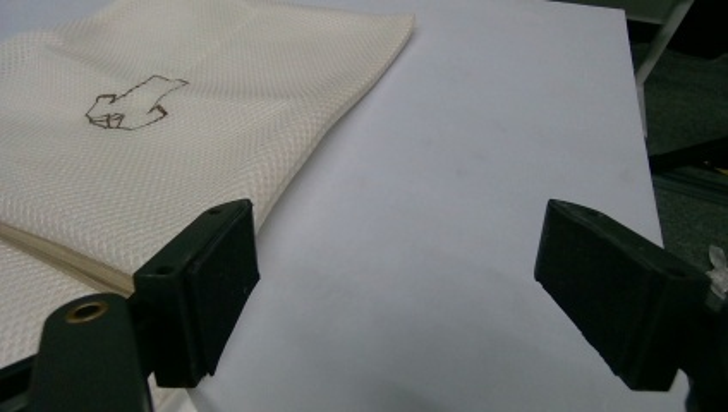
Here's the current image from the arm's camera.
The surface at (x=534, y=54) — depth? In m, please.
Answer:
0.303 meters.
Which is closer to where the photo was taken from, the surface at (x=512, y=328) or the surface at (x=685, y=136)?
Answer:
The surface at (x=512, y=328).
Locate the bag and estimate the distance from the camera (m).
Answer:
(x=174, y=129), 0.240 meters
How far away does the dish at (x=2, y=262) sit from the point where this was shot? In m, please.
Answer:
Not found.
